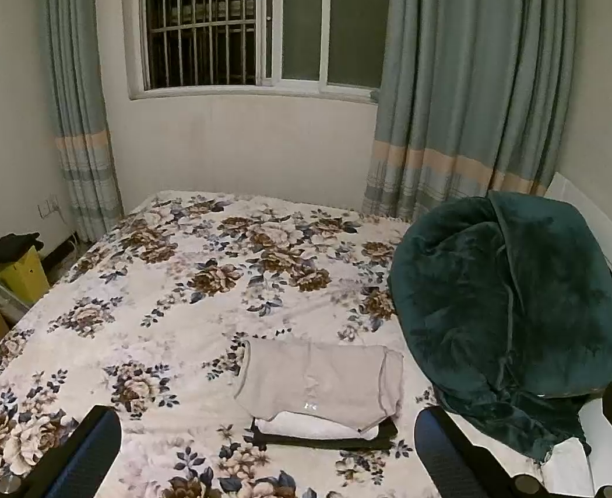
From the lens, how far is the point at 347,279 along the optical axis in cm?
114.7

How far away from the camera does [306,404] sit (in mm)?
625

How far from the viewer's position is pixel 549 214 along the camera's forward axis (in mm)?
911

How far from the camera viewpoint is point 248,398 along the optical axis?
62.4 centimetres

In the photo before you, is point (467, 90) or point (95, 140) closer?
point (467, 90)

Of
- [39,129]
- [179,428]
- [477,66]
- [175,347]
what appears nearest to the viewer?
[179,428]

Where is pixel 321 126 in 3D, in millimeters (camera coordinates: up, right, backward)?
(565, 80, -1590)

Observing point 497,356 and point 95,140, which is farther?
point 95,140

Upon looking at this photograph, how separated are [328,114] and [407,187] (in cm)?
48.3

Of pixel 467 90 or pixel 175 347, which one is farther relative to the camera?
pixel 467 90

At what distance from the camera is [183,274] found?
3.652 feet

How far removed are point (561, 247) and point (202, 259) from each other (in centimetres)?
113.2

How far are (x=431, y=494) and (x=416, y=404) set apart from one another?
0.762 ft

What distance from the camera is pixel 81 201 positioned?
1876 mm

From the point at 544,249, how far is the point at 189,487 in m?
1.046

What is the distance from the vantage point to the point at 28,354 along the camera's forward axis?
76.0cm

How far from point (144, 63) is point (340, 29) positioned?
1067 mm

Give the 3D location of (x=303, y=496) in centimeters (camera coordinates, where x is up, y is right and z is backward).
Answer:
(-47.9, 0.7, -58.3)

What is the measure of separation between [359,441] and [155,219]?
1.195 m

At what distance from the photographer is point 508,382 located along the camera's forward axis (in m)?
0.754

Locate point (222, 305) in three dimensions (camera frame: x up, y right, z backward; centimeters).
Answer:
(-16.1, -23.9, -100.6)

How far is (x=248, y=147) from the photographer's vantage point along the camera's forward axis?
1718 mm

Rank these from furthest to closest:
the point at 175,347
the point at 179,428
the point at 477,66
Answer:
the point at 477,66 > the point at 175,347 > the point at 179,428
